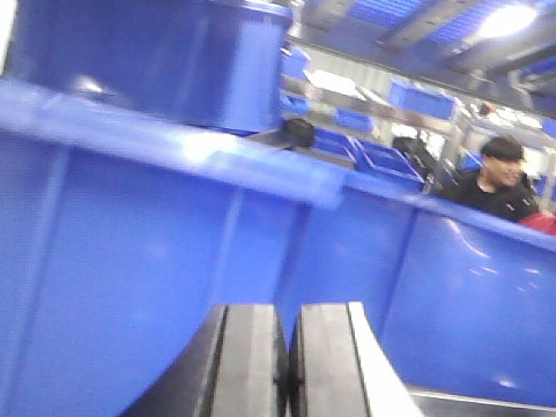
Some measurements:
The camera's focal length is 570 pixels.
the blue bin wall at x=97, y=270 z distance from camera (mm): 254
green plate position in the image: No green plate in view
